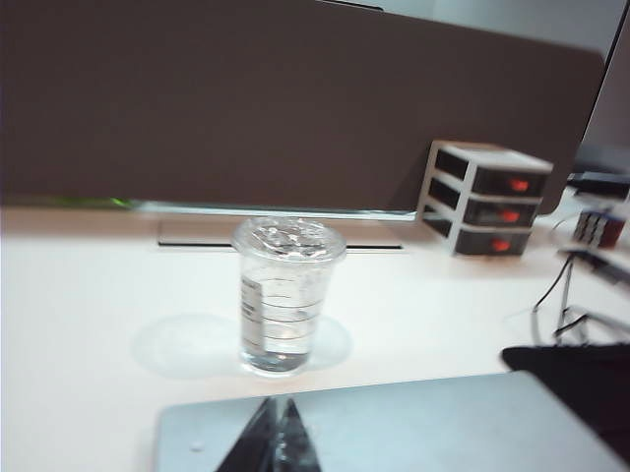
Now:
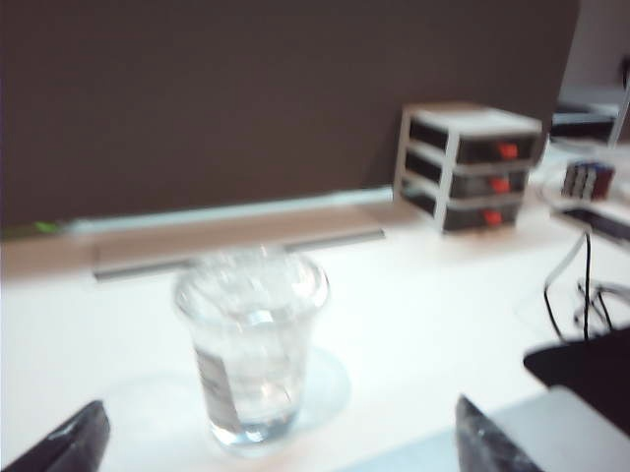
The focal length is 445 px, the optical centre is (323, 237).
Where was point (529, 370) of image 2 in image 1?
[503, 360]
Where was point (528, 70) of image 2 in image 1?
[550, 123]
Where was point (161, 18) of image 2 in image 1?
[241, 46]
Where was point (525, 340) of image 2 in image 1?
[507, 342]
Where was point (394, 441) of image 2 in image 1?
[380, 386]
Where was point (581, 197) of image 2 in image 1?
[589, 242]
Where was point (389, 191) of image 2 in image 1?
[412, 215]
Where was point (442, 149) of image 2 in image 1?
[461, 179]
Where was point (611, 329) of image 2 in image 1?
[583, 345]
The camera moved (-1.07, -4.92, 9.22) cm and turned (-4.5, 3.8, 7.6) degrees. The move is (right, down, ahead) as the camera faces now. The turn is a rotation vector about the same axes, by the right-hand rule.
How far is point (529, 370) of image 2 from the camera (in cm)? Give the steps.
Match in image 1: (503, 360)
Lens distortion: small
With the camera's turn undone = (503, 360) rotated by (4.5, -3.8, -7.6) degrees = (479, 299)
Disparity in y = 299 - 370 = -71 px
Pixels from centre = 299 - 237 = 62 px
Depth = (focal length * move down - pixels from centre * move ahead) / disparity = (445 * (-4.92) - 62 * 9.22) / (-71) = (-2189.4 - 571.64) / (-71) = -2761.04 / (-71) = 38.9 cm
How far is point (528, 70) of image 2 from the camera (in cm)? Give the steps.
Match in image 1: (550, 123)
Lens distortion: small
With the camera's turn undone = (550, 123) rotated by (4.5, -3.8, -7.6) degrees = (500, 62)
Disparity in x = 500 - 528 = -28 px
Pixels from centre = 500 - 323 = 177 px
Depth = (focal length * move right - pixels from centre * move ahead) / disparity = (445 * (-1.07) - 177 * 9.22) / (-28) = (-476.15 - 1631.94) / (-28) = -2108.09 / (-28) = 75.3 cm
